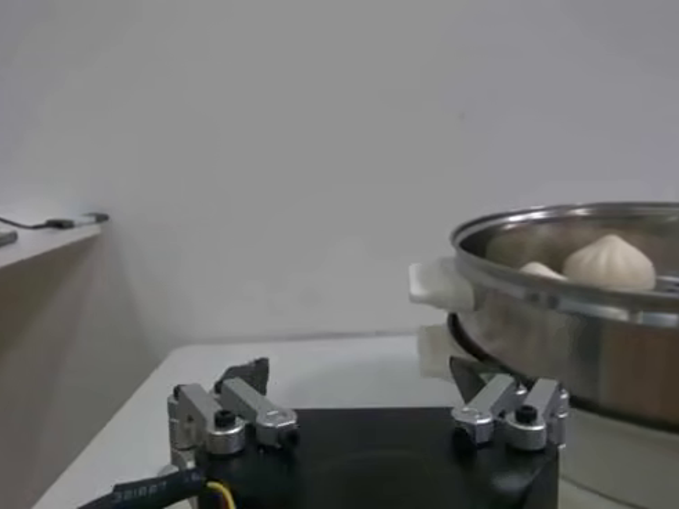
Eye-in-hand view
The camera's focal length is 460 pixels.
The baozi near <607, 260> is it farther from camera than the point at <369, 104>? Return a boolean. false
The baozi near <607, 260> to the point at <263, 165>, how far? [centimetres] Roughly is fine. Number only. 45
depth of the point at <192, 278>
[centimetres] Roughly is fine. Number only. 71
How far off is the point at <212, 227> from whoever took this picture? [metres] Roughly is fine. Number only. 0.69
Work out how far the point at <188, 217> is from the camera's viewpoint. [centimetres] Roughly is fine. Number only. 69
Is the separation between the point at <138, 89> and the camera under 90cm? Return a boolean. true
